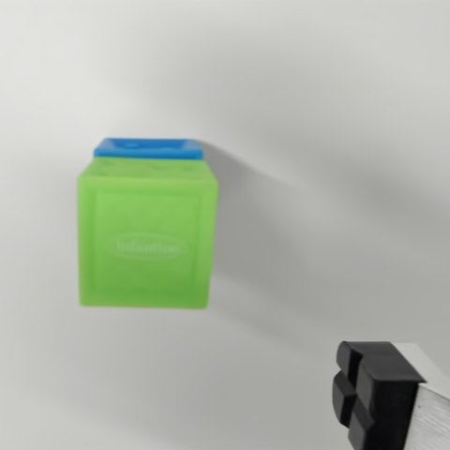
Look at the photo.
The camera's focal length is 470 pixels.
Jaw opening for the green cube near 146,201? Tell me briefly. It measures about 2.1 inches.
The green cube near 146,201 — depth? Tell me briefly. Roughly 7.2 inches.
